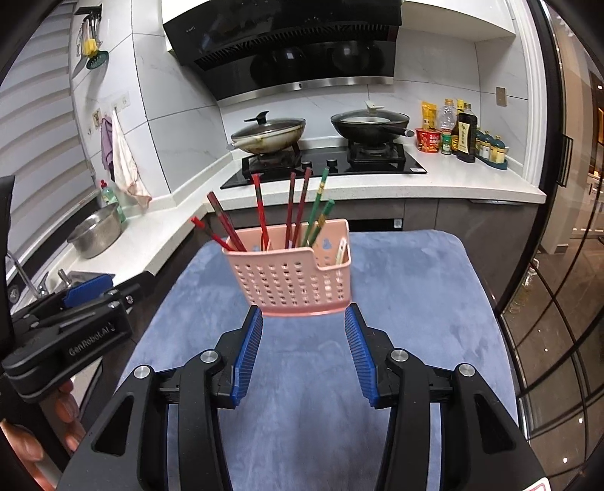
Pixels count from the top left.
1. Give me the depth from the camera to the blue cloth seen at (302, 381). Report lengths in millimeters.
It's roughly 306 mm from the lens.
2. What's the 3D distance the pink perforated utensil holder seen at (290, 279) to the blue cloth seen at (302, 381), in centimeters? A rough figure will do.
15 cm
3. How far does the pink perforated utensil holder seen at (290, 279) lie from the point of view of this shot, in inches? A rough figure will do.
Roughly 14 in from the viewpoint.
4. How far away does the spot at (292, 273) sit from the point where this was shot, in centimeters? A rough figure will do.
About 34 cm from the camera.
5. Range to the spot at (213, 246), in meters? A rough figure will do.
0.63 m, roughly.
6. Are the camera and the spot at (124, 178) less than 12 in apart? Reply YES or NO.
NO
